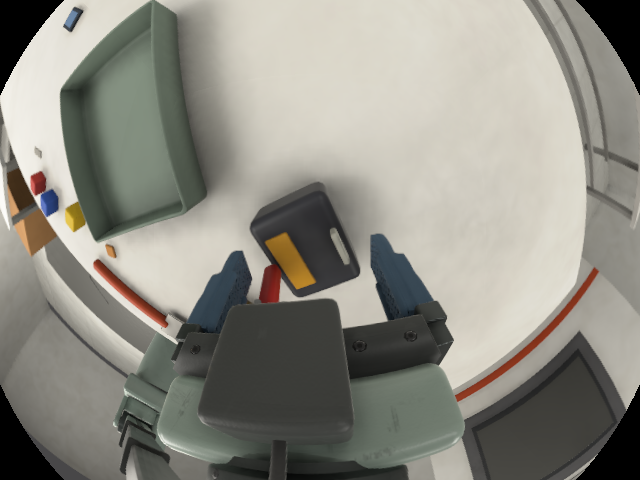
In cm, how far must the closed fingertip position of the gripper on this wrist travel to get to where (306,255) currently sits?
1.6

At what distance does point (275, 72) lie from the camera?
13.9 cm

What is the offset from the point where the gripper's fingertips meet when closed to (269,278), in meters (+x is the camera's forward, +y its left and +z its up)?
(-0.001, 0.029, -0.016)

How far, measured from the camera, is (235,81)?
5.50 inches

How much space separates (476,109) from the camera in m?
0.149

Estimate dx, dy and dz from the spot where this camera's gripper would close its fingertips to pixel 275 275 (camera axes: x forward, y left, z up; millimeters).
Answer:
(5, 26, -14)

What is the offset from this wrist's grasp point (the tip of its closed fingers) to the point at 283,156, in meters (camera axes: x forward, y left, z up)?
(0.019, 0.023, 0.088)

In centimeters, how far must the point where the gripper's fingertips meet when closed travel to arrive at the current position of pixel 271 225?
3.8

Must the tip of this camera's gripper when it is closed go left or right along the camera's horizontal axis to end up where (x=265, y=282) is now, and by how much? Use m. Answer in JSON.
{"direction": "left", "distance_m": 0.032}

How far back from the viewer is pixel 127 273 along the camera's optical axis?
0.237 metres

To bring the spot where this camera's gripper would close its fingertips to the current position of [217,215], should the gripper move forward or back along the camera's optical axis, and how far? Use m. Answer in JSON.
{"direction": "forward", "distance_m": 0.043}

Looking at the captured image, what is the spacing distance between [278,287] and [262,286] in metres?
0.012

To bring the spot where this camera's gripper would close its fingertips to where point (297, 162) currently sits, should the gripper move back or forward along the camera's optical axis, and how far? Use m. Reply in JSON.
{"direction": "forward", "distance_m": 0.023}

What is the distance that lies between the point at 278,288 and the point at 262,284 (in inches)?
0.49

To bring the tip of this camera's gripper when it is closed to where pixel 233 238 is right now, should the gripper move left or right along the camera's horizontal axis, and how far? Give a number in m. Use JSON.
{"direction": "left", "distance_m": 0.084}

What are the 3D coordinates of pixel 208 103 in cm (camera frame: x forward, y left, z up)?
(14.7, 10.2, 12.5)

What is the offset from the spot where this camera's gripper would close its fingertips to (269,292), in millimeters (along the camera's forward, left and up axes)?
(-16, 26, -23)

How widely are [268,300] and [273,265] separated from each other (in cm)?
4.3

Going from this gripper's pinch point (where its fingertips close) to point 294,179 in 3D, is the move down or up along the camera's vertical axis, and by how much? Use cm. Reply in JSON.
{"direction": "up", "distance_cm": 6.9}

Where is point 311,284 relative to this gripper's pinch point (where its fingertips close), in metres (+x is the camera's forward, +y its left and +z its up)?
(0.031, -0.002, -0.027)
